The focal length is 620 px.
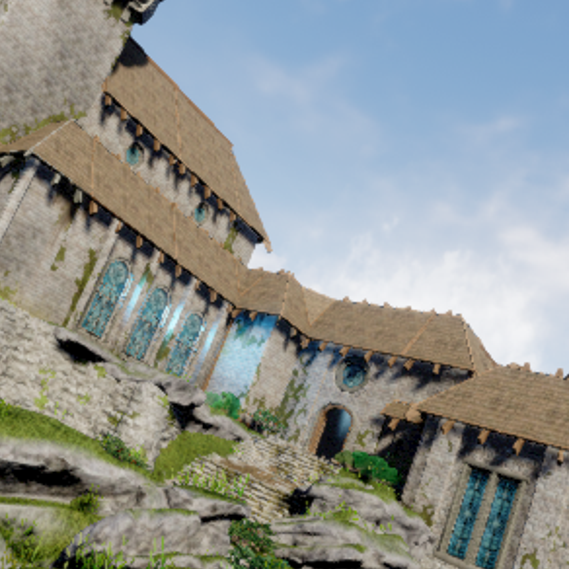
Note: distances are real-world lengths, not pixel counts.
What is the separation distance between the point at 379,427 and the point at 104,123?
2009cm

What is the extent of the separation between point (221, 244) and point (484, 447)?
17.9 meters

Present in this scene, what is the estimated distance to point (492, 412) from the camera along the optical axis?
1038 inches

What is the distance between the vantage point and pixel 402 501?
2632cm

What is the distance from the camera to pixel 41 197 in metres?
24.6

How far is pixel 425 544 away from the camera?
24.4m

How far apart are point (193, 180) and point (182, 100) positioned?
618cm

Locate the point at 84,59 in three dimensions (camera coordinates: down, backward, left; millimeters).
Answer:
(-10891, -29035, 9669)

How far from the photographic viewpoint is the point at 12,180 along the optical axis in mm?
24187

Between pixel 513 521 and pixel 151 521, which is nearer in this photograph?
pixel 151 521

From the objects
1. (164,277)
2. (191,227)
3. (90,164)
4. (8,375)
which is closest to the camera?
(8,375)

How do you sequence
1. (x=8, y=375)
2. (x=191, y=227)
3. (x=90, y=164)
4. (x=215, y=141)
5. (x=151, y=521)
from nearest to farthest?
(x=151, y=521)
(x=8, y=375)
(x=90, y=164)
(x=191, y=227)
(x=215, y=141)

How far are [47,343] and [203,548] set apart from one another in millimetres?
13528

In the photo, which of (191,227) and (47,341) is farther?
(191,227)

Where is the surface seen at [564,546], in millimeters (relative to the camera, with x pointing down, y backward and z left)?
(8883, -23237, -9135)

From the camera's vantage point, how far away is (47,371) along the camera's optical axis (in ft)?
79.5

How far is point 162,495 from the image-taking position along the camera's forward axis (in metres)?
14.2

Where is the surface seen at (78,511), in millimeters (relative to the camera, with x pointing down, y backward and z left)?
(5159, -13409, 4663)

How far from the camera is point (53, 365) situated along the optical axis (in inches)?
961

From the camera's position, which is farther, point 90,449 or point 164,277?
point 164,277

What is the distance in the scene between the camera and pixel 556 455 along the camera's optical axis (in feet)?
80.3

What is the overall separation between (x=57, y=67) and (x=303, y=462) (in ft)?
69.7

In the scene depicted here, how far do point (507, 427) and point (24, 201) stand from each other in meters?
20.7
